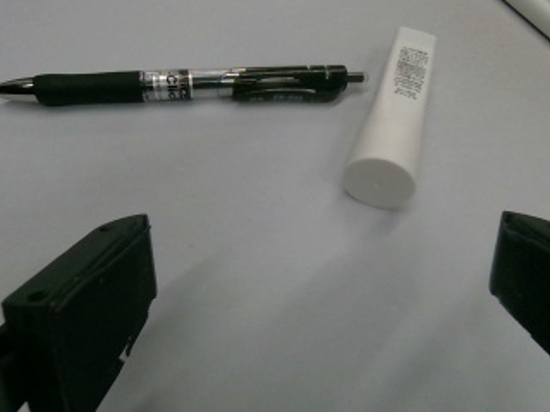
Operator: If I drew a straight line from the white tube at [391, 121] to the black pen at [177, 84], how long would it be?
Robot: ~84 mm
Operator: camera to the black pen at [177, 84] longer than camera to the spot at pixel [226, 376]? Yes or no?
Robot: Yes.
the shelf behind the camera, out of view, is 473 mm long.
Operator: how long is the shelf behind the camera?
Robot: 473 mm
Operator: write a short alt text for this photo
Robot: a black and clear pen and a white tube lie on a pale surface in front of two dark gripper fingers.
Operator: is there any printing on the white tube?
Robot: yes, there's a block of small dark print on it.
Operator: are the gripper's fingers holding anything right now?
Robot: no, there's nothing between the gripper's fingers.
